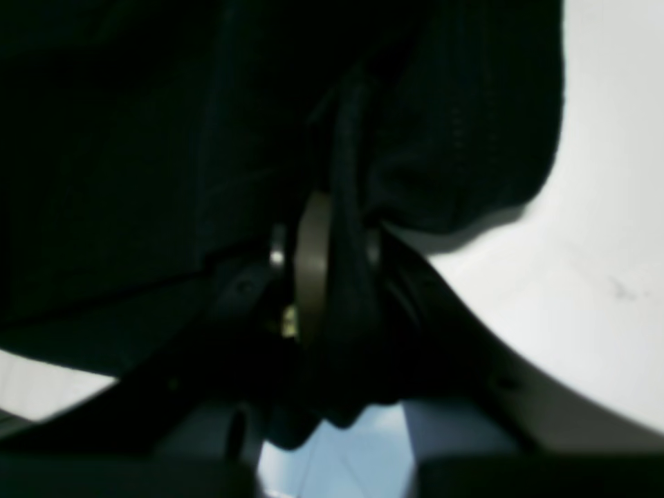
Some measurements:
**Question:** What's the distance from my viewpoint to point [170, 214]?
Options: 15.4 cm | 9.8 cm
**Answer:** 15.4 cm

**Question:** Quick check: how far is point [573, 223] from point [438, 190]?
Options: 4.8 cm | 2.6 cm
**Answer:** 4.8 cm

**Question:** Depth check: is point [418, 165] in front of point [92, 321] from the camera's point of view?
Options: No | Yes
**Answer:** Yes

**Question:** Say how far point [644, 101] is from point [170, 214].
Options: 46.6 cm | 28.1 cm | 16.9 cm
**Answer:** 16.9 cm

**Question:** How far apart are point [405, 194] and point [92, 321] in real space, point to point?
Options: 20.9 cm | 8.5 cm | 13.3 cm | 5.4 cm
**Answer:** 13.3 cm

